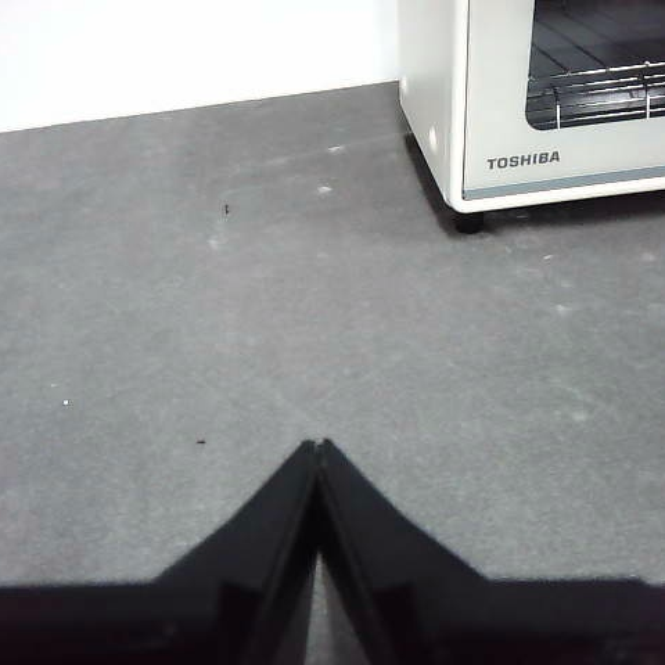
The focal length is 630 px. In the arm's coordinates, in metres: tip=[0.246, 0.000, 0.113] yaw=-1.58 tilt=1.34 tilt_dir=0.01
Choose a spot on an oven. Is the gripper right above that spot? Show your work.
Oven: pixel (538, 100)
Spot straight below the gripper: below the image
Gap right in the image ≈ 0.120 m
Gap up in the image ≈ 0.266 m
Image right, in the arm's axes = (cos(yaw), sin(yaw)) = (cos(-1.58), sin(-1.58)) = (-0.009, -1.000)
Image up, in the arm's axes = (-sin(yaw), cos(yaw)) = (1.000, -0.009)
Move = gap right · image right + gap up · image up = 0.120 · (-0.009, -1.000) + 0.266 · (1.000, -0.009) = (0.265, -0.122) m
Goal = tip + move = (0.246, 0.000) + (0.265, -0.122) = (0.511, -0.122) m
Length of the move = √(0.265² + (-0.122)²) = 0.292 m
Lined up (within 0.02 m)? 0.292 ≥ 0.02, so no
